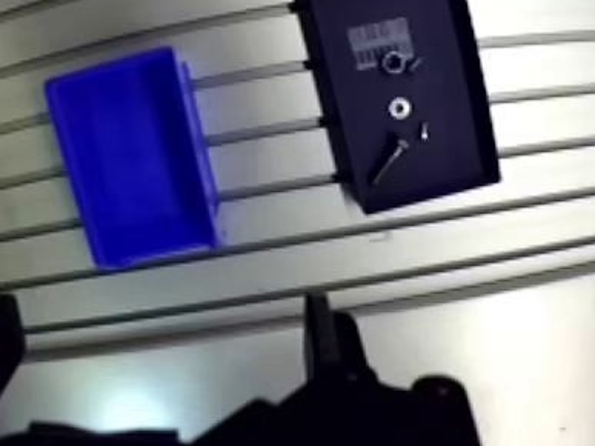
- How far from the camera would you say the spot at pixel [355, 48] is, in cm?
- In this image, the depth of the spot at pixel [355, 48] is roughly 47.2 centimetres.
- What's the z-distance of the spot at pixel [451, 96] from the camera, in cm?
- The spot at pixel [451, 96] appears at a camera distance of 48.8 centimetres.
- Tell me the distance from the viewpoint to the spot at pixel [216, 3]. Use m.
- The depth of the spot at pixel [216, 3] is 0.462 metres.
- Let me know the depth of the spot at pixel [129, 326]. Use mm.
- Relative to the camera, the spot at pixel [129, 326] sits at a depth of 545 millimetres.
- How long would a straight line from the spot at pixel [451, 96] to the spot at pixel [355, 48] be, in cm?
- The distance separating the spot at pixel [451, 96] and the spot at pixel [355, 48] is roughly 9.2 centimetres.
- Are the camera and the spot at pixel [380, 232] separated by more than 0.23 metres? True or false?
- True
